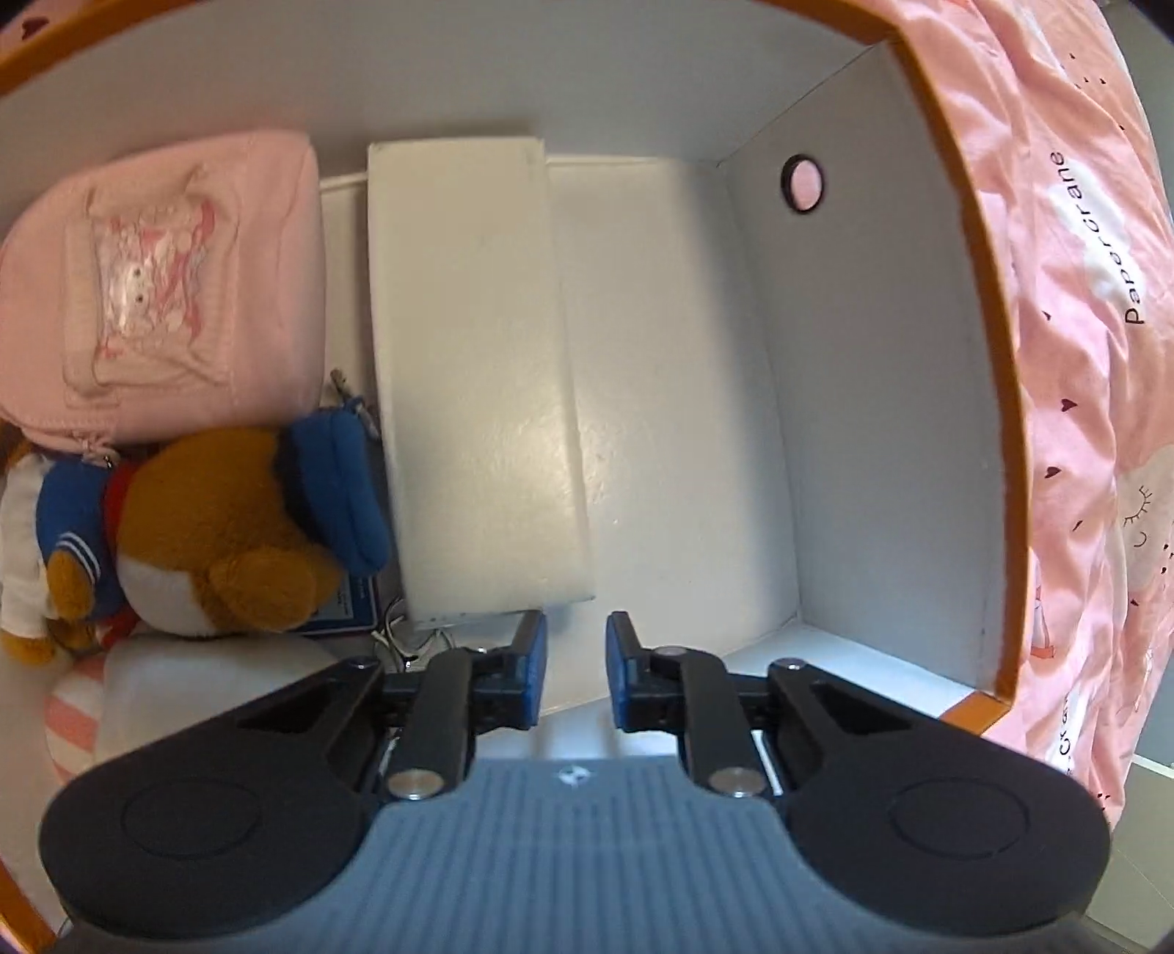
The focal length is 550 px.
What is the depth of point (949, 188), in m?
0.109
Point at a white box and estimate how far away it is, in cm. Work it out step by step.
Pixel: (478, 382)
Opposite edges: (378, 388), (571, 367)
Size in the image = √((571 - 378)² + (388 - 367)²) = 194 px
Actual size ≈ 5.7 cm
Depth = focal length × actual size / size in the image = 550 × 5.7 / 194 = 16.2 cm
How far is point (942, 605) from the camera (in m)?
0.150
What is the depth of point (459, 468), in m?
0.156
